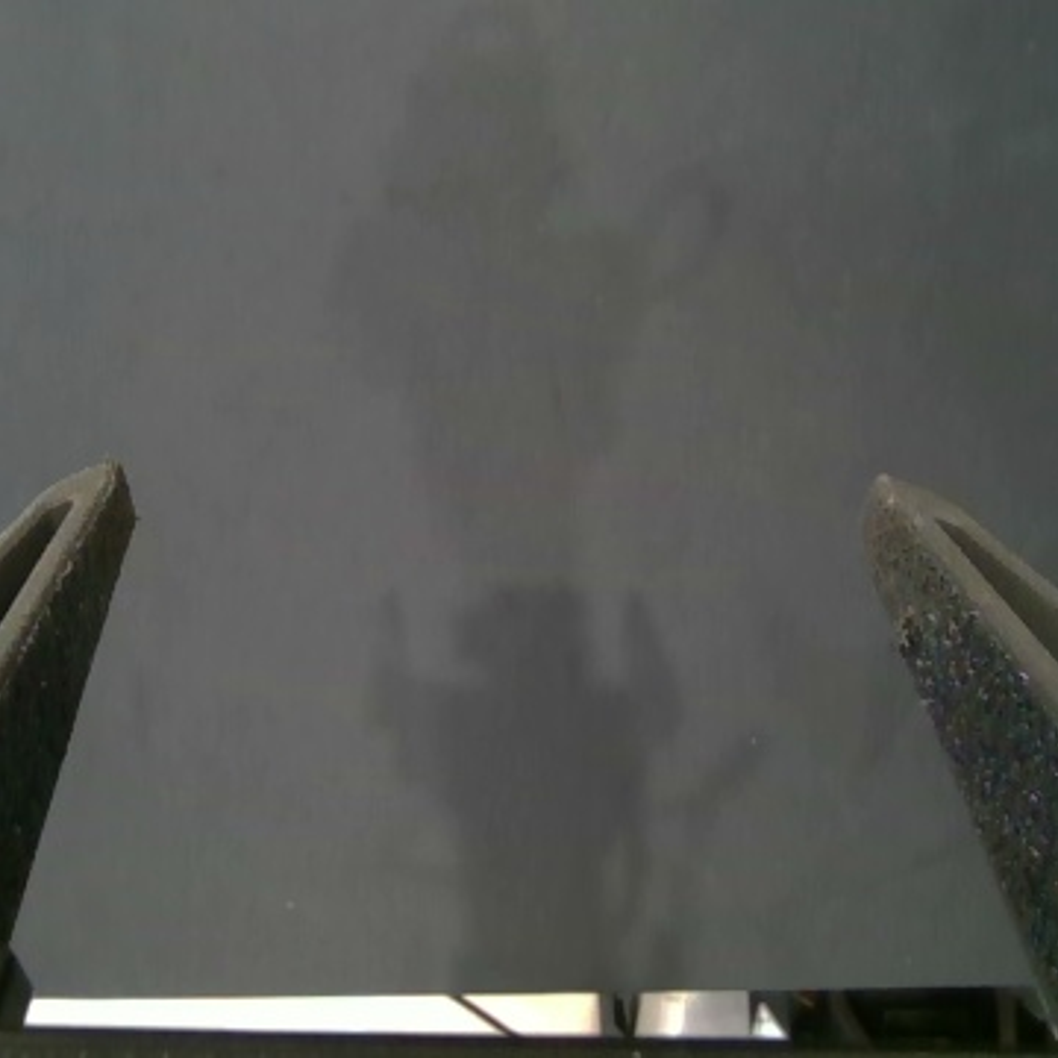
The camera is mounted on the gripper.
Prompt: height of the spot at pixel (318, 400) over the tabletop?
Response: Its height is 0 mm.

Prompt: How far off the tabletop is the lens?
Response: It's 434 mm up.

